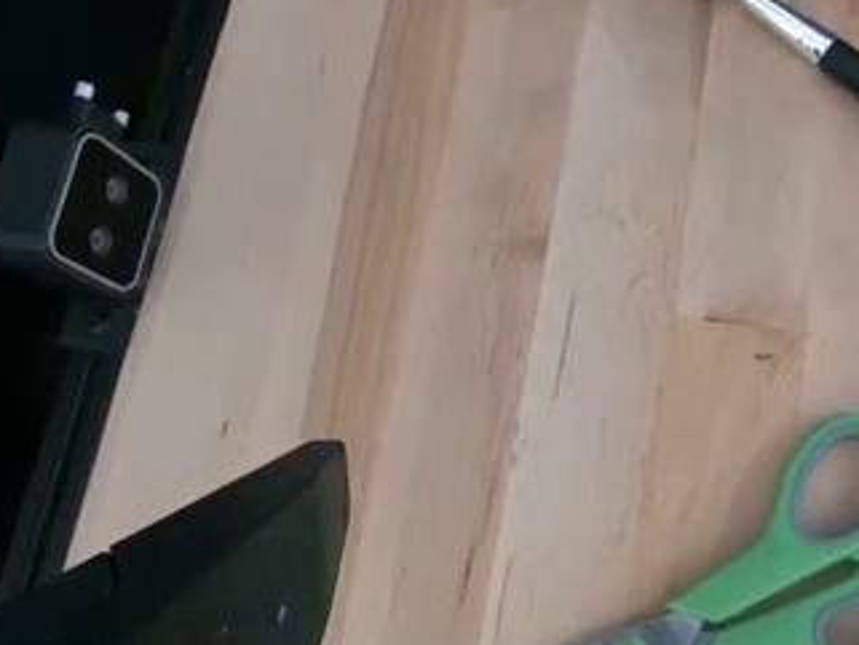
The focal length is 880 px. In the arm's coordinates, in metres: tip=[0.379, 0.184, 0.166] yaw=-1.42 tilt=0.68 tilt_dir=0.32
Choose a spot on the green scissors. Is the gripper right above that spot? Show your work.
Green scissors: at (710, 638)
Where the gripper would land: (664, 562)
Offset right in the image ≈ 0.013 m
Offset up in the image ≈ -0.022 m
Image right, in the arm's axes = (cos(yaw), sin(yaw)) = (cos(-1.42), sin(-1.42)) = (0.150, -0.989)
Image up, in the arm's axes = (-sin(yaw), cos(yaw)) = (0.989, 0.150)
Move = offset right × image right + offset up × image up = 0.013 × (0.150, -0.989) + (-0.022) × (0.989, 0.150) = (-0.020, -0.016) m
Target = tip + move = (0.379, 0.184) + (-0.020, -0.016) = (0.359, 0.168) m
Length of the move = √((-0.020)² + (-0.016)²) = 0.026 m
Lined up (within 0.02 m)? 0.026 ≥ 0.02, so no
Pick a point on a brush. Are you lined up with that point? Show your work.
Brush: at (846, 65)
Where the gripper would land: (664, 562)
Offset right in the image ≈ 0.069 m
Offset up in the image ≈ 0.166 m
Image right, in the arm's axes = (cos(yaw), sin(yaw)) = (cos(-1.42), sin(-1.42)) = (0.150, -0.989)
Image up, in the arm's axes = (-sin(yaw), cos(yaw)) = (0.989, 0.150)
Move = offset right × image right + offset up × image up = 0.069 × (0.150, -0.989) + 0.166 × (0.989, 0.150) = (0.175, -0.043) m
Target = tip + move = (0.379, 0.184) + (0.175, -0.043) = (0.554, 0.141) m
Length of the move = √(0.175² + (-0.043)²) = 0.180 m
Lined up (within 0.02 m)? 0.180 ≥ 0.02, so no
